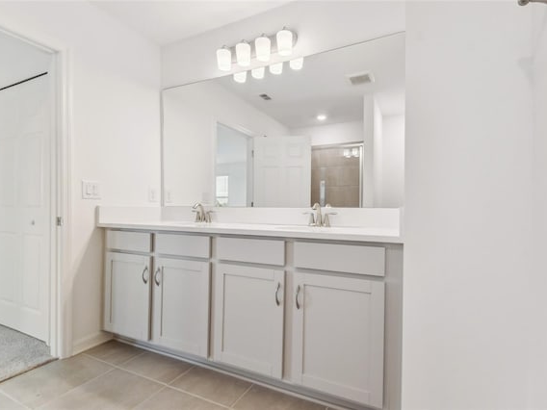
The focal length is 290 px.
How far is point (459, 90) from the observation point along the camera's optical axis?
32.6 inches

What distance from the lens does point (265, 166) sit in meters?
2.15

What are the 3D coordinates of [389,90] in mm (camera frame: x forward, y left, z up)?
(1721, -692, 680)

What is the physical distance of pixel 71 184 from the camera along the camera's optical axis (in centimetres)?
190

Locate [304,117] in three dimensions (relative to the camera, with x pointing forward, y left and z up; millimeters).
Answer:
(2008, -217, 600)

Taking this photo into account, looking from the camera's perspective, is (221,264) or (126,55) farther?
(126,55)

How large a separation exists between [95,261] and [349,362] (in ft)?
5.88

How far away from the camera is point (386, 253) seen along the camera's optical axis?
1232mm

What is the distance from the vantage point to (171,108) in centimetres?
252

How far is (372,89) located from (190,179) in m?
1.54

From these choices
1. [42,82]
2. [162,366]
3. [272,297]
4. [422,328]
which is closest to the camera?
[422,328]

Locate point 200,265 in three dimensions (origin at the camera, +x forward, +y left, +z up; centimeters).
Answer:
(168, 41, -34)

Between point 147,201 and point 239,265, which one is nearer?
point 239,265

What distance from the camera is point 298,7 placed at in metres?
1.95

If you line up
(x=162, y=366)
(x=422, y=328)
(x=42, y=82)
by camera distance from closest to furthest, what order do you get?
1. (x=422, y=328)
2. (x=162, y=366)
3. (x=42, y=82)

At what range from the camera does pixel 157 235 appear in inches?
72.9

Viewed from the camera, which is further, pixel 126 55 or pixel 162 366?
pixel 126 55

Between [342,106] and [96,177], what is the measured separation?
174 cm

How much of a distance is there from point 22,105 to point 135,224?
4.42 ft

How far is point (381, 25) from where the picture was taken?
172 cm

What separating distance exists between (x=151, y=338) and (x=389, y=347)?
55.6 inches

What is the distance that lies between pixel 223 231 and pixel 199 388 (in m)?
0.83

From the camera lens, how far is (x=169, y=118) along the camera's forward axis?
8.29 feet
